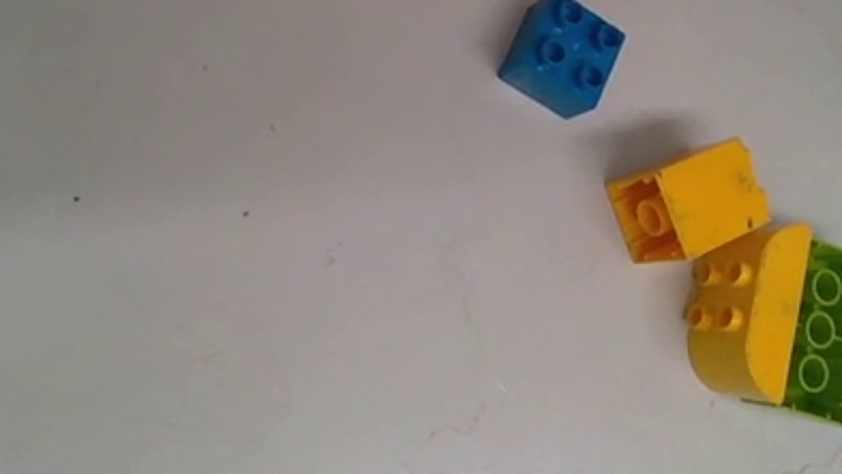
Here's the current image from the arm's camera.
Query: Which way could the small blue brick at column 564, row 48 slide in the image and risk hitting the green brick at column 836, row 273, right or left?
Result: right
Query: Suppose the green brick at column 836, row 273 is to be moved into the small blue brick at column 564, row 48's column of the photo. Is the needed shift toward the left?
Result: yes
